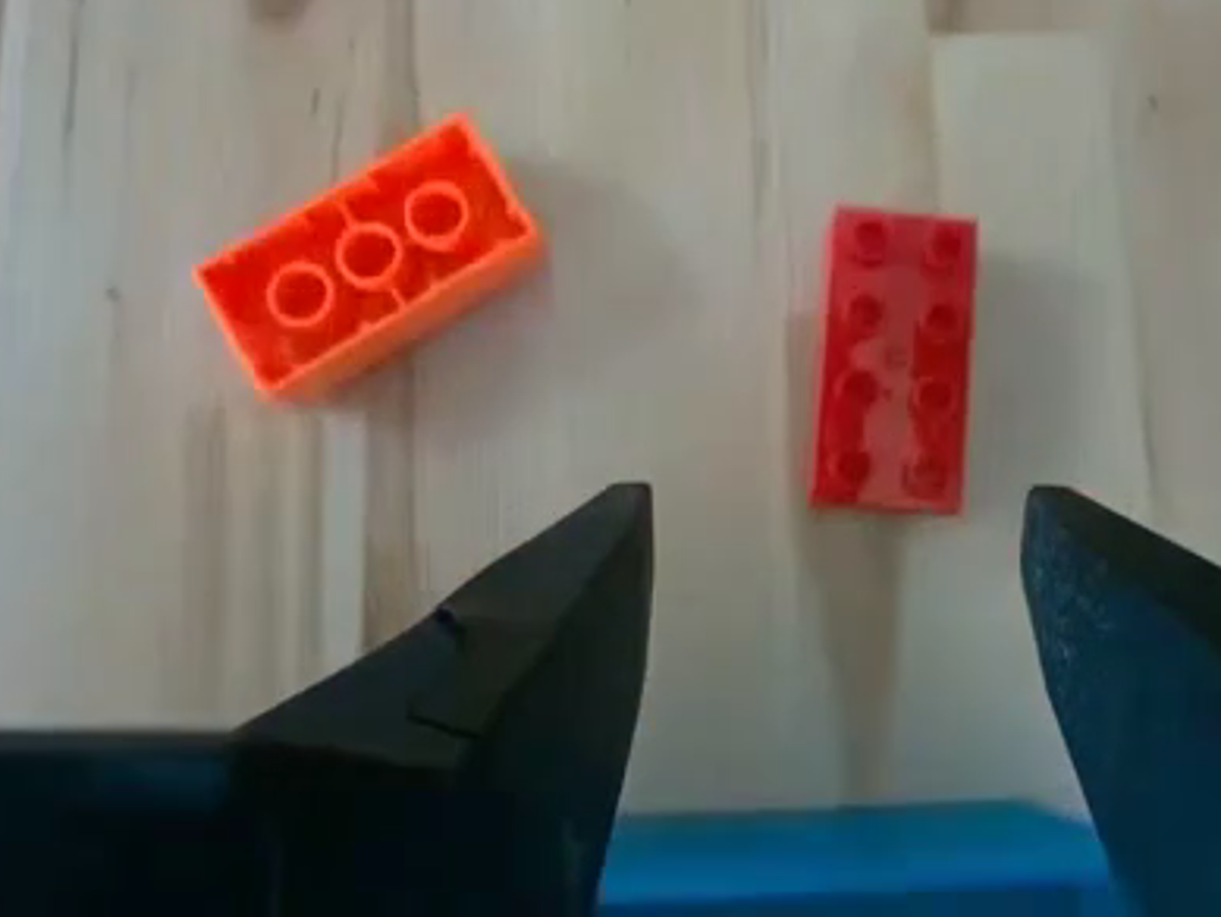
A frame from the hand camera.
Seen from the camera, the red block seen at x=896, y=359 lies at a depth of 21.3 cm.
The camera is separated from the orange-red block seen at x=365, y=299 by 21.3 cm.
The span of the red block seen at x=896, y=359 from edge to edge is 3.1 cm.
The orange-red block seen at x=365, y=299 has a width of 3.5 cm.
